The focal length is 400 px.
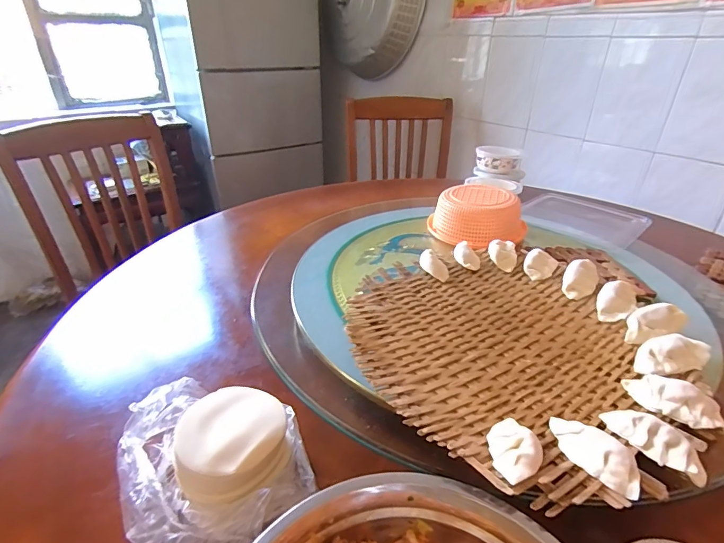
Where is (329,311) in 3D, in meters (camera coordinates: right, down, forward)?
(-0.042, 0.053, 0.530)

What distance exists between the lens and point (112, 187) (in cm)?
129.2

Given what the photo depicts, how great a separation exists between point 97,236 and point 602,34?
5.479 ft

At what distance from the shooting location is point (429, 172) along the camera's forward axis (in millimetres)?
1657

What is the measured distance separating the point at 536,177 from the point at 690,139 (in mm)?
437

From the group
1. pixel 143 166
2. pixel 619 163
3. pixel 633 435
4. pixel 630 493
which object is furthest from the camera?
pixel 143 166

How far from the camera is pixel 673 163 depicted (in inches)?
44.76

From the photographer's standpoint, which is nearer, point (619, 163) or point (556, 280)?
point (556, 280)

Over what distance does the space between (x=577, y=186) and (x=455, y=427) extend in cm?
127.6

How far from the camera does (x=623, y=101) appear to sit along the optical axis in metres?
1.18

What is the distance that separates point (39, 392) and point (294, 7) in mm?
2043

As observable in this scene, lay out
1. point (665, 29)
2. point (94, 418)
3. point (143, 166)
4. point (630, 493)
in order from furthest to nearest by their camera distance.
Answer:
point (143, 166)
point (665, 29)
point (94, 418)
point (630, 493)

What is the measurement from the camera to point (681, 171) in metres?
1.13

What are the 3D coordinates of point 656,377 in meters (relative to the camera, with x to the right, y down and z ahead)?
(0.284, 0.102, 0.387)

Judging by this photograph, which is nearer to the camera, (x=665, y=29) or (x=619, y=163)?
(x=665, y=29)

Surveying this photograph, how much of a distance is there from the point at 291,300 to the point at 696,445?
0.44m

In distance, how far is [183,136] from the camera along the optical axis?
1.79 metres

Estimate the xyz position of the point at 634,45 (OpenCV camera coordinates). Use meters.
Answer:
(0.762, -0.632, 1.119)

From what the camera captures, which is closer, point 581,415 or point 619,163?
point 581,415

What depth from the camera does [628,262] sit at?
2.115ft

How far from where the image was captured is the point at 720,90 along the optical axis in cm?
101.5

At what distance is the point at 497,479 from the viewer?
27.6 centimetres

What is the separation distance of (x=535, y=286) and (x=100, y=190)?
1.27m
